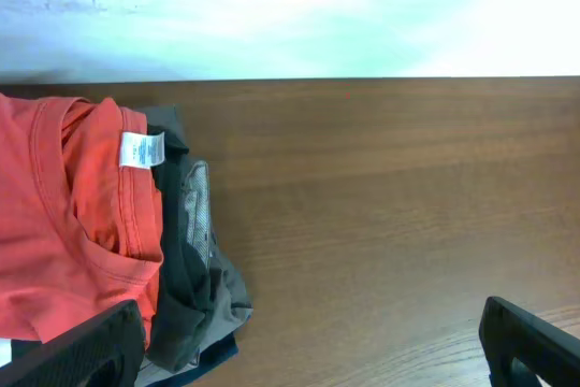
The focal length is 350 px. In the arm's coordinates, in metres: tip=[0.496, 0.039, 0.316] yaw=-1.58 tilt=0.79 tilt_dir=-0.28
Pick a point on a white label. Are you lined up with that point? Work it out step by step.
White label: pixel (143, 148)
Where the gripper would land, going straight down: (238, 305)
Gap right in the image ≈ -0.096 m
Gap up in the image ≈ 0.127 m
Image right, in the arm's axes = (cos(yaw), sin(yaw)) = (cos(-1.58), sin(-1.58)) = (-0.009, -1.000)
Image up, in the arm's axes = (-sin(yaw), cos(yaw)) = (1.000, -0.009)
Move = gap right × image right + gap up × image up = -0.096 × (-0.009, -1.000) + 0.127 × (1.000, -0.009) = (0.128, 0.095) m
Target = tip + move = (0.496, 0.039) + (0.128, 0.095) = (0.624, 0.134) m
Distance to move = √(0.128² + 0.095²) = 0.159 m
Lined up (within 0.02 m)? 0.159 ≥ 0.02, so no
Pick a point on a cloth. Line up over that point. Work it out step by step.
Cloth: pixel (67, 220)
Where the gripper would land, going straight down: (238, 305)
Gap right in the image ≈ -0.145 m
Gap up in the image ≈ 0.063 m
Image right, in the arm's axes = (cos(yaw), sin(yaw)) = (cos(-1.58), sin(-1.58)) = (-0.009, -1.000)
Image up, in the arm's axes = (-sin(yaw), cos(yaw)) = (1.000, -0.009)
Move = gap right × image right + gap up × image up = -0.145 × (-0.009, -1.000) + 0.063 × (1.000, -0.009) = (0.064, 0.144) m
Target = tip + move = (0.496, 0.039) + (0.064, 0.144) = (0.560, 0.183) m
Distance to move = √(0.064² + 0.144²) = 0.158 m
Lined up before the move (within 0.02 m)? 0.158 ≥ 0.02, so no
